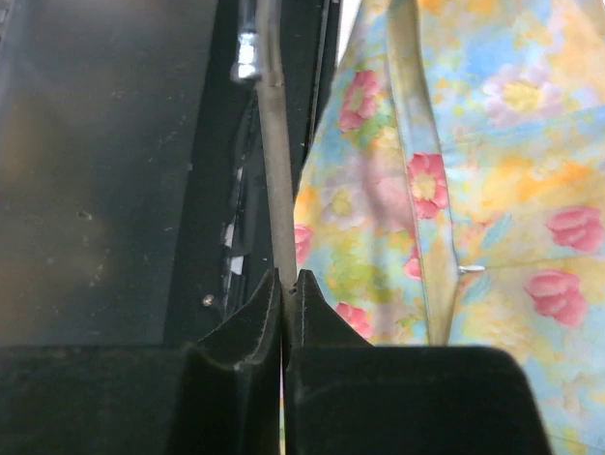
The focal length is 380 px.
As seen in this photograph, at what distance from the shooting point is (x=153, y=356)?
0.03m

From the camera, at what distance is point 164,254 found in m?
0.38

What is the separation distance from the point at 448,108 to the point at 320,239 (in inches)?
5.49

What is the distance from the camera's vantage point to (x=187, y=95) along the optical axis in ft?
1.36

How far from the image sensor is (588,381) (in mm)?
189

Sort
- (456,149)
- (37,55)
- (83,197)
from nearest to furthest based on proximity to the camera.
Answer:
(456,149), (83,197), (37,55)

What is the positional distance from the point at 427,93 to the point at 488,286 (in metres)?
0.14

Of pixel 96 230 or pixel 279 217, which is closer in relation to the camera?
pixel 279 217

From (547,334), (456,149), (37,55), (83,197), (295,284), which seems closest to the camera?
(295,284)

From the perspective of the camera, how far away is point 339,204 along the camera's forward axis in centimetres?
30.9

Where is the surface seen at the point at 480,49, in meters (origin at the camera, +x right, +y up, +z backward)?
(0.119, 0.118, -0.249)

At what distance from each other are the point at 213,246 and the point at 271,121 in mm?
254

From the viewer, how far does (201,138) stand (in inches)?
15.53

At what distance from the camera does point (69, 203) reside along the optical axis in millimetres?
444

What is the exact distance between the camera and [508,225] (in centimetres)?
25.4

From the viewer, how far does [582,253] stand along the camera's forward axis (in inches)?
8.51

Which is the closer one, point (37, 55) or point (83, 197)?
point (83, 197)

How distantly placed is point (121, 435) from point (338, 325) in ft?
0.21

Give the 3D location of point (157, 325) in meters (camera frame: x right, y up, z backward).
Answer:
(-0.140, -0.094, -0.365)

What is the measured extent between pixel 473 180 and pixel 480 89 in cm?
6.2

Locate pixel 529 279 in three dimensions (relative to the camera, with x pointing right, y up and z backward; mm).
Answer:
(140, -32, -230)

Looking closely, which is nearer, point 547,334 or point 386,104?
point 547,334

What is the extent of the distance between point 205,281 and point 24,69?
44.3 cm
